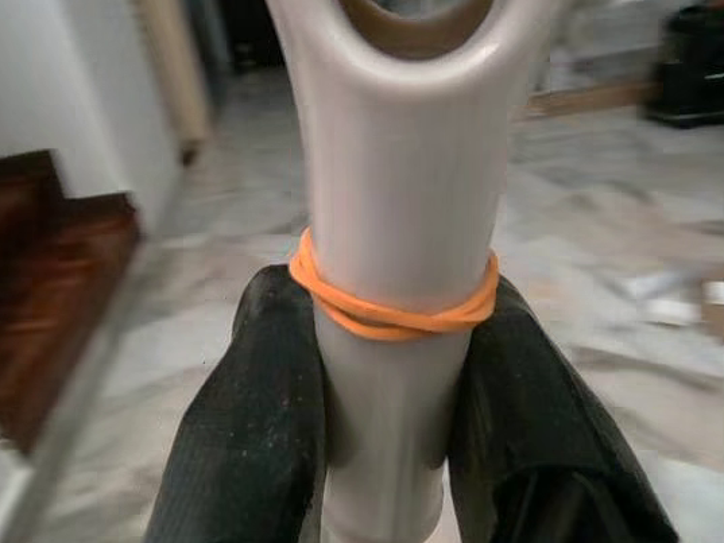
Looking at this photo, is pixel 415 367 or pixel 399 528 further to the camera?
pixel 399 528

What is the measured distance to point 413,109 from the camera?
0.062m

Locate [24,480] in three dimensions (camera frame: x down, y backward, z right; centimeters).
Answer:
(38.0, -97.9, -61.3)

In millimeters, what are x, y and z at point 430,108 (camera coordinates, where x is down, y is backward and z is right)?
(-19, -62, 8)

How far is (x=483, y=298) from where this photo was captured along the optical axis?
0.215 feet

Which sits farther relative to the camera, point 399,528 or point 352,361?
point 399,528

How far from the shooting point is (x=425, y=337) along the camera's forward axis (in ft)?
0.208

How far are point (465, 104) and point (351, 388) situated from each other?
0.037m

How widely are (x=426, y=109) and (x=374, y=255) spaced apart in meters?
0.018

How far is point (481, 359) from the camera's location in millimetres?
74

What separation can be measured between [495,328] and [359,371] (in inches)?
0.85

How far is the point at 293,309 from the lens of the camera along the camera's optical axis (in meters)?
0.074

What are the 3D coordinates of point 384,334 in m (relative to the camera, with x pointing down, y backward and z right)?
(0.007, -0.062, 0.003)

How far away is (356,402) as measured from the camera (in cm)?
7.2

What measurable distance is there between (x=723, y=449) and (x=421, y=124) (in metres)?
1.126

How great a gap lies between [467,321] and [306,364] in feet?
0.066

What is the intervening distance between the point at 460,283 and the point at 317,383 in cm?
2.1

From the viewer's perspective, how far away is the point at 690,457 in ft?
3.121

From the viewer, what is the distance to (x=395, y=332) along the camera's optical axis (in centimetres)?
6.2

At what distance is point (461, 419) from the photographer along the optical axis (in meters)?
0.077
